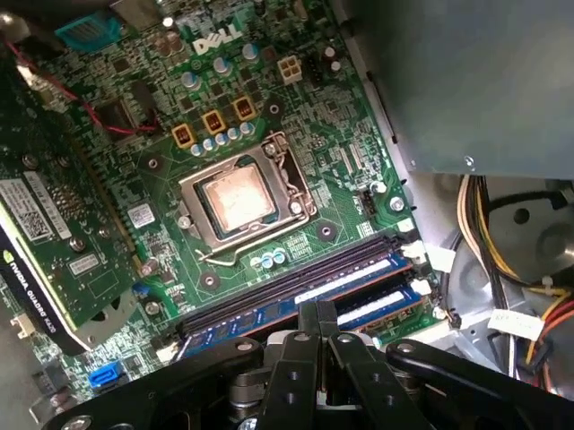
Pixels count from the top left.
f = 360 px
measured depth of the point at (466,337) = 22.2cm.
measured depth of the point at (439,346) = 22.3cm.
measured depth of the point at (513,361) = 20.2cm.
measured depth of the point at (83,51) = 19.0cm.
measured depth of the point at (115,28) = 18.4cm.
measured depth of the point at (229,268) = 21.0cm.
